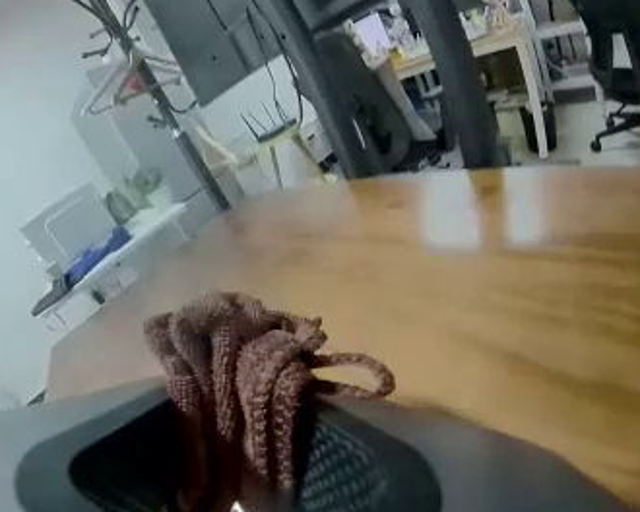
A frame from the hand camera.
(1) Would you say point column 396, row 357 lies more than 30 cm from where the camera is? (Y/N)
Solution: N
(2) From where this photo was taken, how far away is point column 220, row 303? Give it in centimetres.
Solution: Approximately 9.4 cm.
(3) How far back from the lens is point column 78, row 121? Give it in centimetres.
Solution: 123.7 cm, roughly.
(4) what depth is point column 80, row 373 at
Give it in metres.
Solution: 0.315 m.
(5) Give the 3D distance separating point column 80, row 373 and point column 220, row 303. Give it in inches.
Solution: It's about 16.0 in.
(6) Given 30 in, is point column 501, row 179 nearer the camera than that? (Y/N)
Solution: Y
